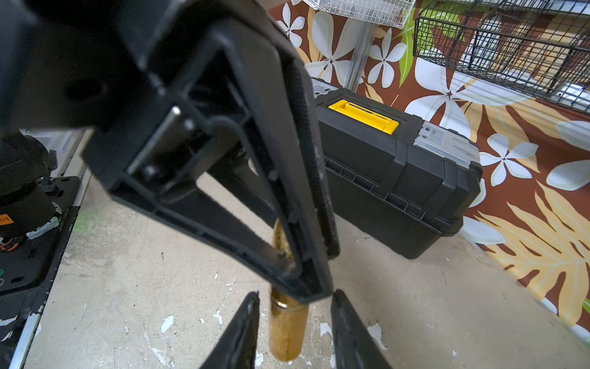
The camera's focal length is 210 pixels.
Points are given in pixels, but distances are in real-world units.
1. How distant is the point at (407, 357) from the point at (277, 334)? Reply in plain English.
The distance is about 0.285 m.
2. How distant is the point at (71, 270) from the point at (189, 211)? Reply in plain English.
The distance is about 0.351 m.
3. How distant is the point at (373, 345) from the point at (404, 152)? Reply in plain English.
The distance is about 0.302 m.
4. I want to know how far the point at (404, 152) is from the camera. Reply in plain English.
Its depth is about 0.314 m.
